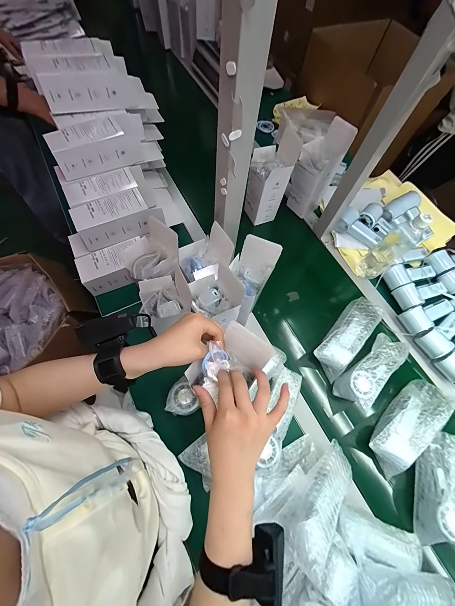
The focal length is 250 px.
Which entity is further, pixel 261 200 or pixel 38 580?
pixel 261 200

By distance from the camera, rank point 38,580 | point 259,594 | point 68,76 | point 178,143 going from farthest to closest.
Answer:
point 178,143, point 68,76, point 259,594, point 38,580

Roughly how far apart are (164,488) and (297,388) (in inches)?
11.81

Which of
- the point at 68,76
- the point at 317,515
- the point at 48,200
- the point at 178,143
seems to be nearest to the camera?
the point at 317,515

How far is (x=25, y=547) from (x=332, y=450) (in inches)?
19.27

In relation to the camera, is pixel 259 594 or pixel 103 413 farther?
pixel 103 413

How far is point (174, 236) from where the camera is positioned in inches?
18.09

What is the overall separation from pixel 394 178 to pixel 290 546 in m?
0.988

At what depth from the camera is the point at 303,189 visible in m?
0.718

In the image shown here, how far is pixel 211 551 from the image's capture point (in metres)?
0.266

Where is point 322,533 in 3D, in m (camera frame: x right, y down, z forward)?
(0.144, 0.352, 0.387)

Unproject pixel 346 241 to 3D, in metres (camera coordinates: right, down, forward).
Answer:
(0.359, -0.185, 0.768)

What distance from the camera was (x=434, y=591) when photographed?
40.5 centimetres

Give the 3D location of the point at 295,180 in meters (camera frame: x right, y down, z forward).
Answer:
(0.195, -0.353, 0.728)

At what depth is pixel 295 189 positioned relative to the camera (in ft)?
2.436

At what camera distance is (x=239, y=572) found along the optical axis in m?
0.258

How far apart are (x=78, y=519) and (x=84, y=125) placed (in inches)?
28.69

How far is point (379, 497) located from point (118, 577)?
0.533 m

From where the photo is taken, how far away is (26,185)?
1.077 m

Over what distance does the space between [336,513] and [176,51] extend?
5.413ft

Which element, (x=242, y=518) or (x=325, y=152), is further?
(x=325, y=152)

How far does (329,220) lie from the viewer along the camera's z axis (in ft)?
2.292

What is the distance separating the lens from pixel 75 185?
60.3cm
